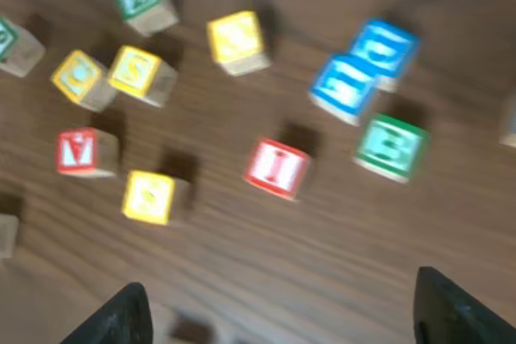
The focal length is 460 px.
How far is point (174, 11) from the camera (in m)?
0.341
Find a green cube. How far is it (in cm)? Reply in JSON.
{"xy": [394, 143], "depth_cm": 26.7}
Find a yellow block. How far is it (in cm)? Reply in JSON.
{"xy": [234, 31], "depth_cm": 30.2}
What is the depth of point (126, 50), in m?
0.318
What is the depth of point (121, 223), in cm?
33.0
